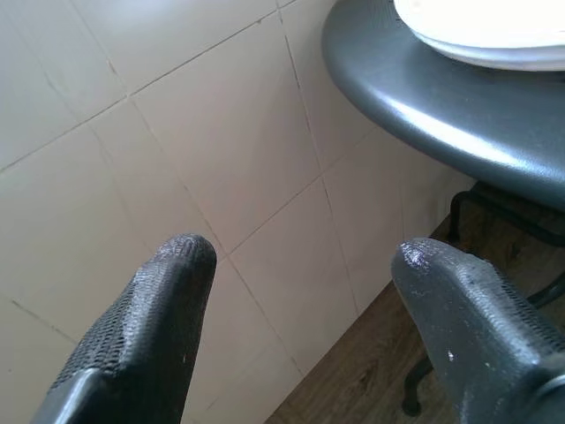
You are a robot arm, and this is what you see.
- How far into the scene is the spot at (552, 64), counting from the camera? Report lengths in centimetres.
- Approximately 17.6 centimetres.
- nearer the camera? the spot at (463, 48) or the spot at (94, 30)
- The spot at (463, 48).
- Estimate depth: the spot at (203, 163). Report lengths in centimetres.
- Approximately 41.4 centimetres.
